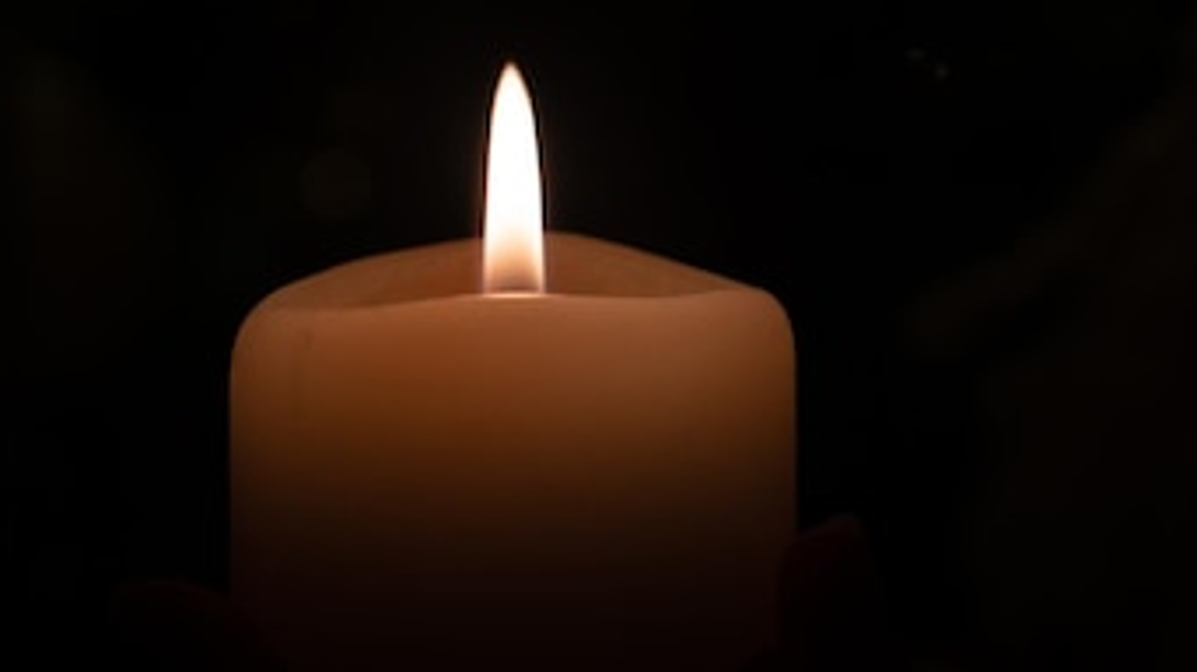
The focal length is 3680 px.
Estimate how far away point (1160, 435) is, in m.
0.58
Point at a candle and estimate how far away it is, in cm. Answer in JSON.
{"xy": [512, 481], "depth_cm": 45.5}
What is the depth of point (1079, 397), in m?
0.59
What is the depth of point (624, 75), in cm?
67.0
